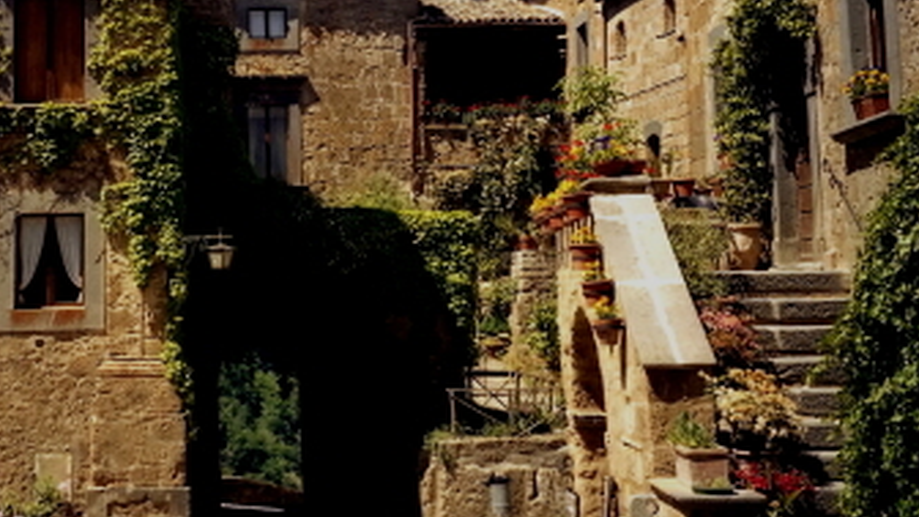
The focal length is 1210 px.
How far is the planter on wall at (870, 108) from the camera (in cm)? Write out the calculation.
Opposite edges: (853, 111), (889, 102)
True size ≈ 32.4 cm
Apparent size = √((889 − 853)² + (111 − 102)²) = 37 px
Depth = focal length × true size / apparent size = 1210 × 32.4 / 37 = 1059.6 cm
